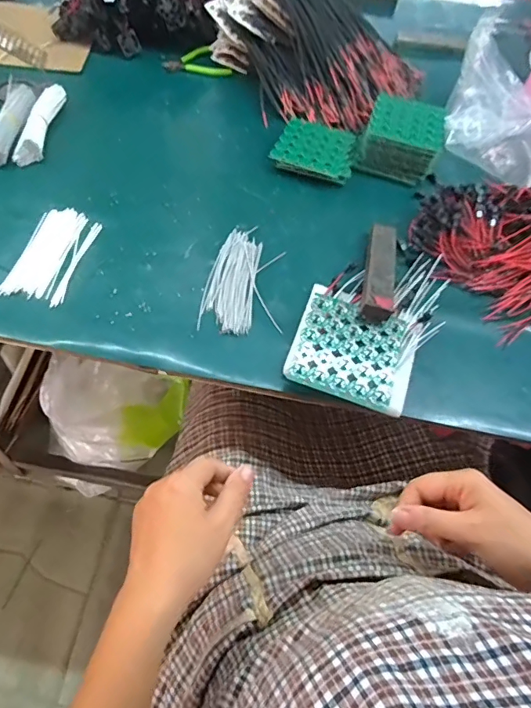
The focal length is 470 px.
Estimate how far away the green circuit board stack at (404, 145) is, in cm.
73.8
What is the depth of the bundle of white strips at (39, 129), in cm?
70.7
